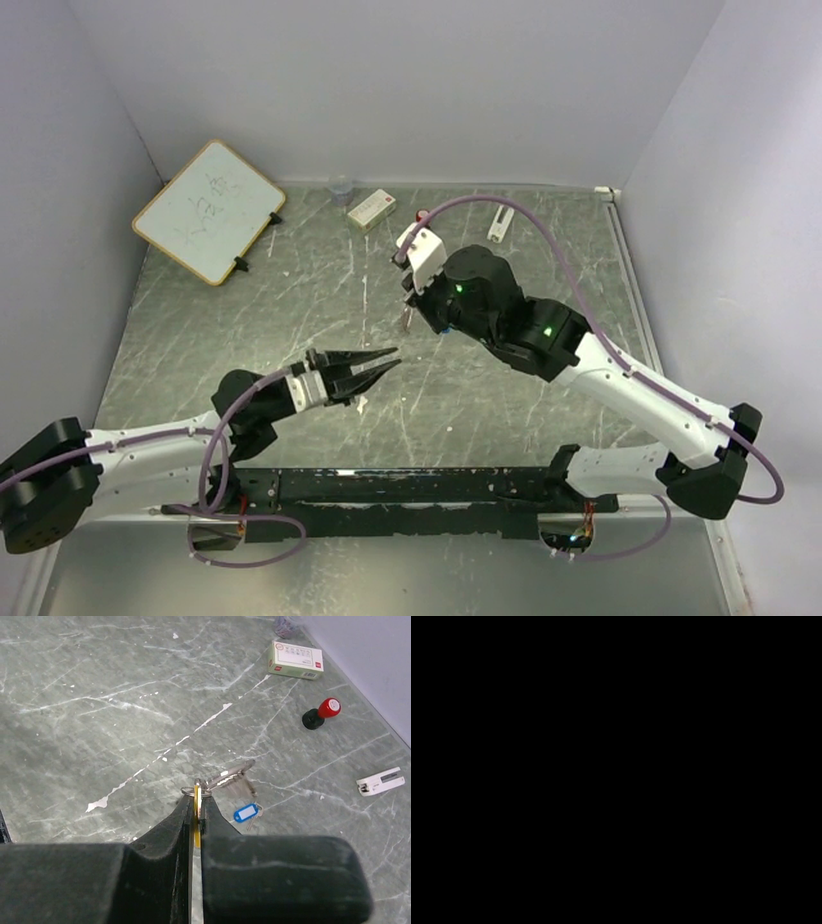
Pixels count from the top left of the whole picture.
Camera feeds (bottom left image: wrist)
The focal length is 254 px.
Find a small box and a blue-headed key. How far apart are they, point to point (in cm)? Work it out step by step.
Small box: at (295, 660), depth ≈ 51.8 cm
Blue-headed key: at (245, 812), depth ≈ 45.2 cm
Difference in the image plane ≈ 32.5 cm
Depth difference = 51.8 − 45.2 = 6.6 cm
Straight-line distance = √(difference in the image plane² + depth difference²) = √(32.5² + 6.6²) = 33.2 cm
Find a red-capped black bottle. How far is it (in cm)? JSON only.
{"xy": [321, 713], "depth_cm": 48.5}
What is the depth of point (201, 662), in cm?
50.7
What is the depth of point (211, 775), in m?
0.458
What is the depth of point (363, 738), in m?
0.558
